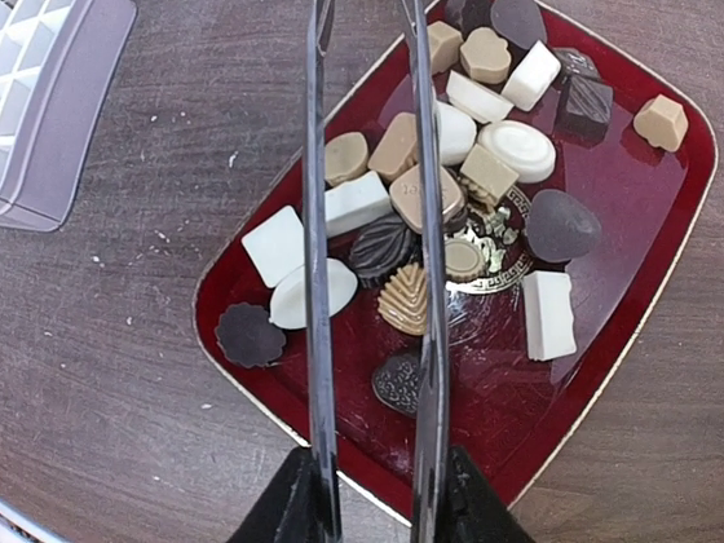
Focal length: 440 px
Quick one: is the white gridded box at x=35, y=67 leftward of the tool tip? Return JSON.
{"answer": true}
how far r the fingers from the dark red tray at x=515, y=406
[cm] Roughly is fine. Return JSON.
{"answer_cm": 10}
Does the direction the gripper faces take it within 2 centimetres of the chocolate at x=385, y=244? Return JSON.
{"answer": true}
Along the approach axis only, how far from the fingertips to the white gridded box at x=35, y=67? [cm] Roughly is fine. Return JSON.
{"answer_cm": 16}
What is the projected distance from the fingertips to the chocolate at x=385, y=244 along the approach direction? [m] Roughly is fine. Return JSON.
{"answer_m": 0.10}
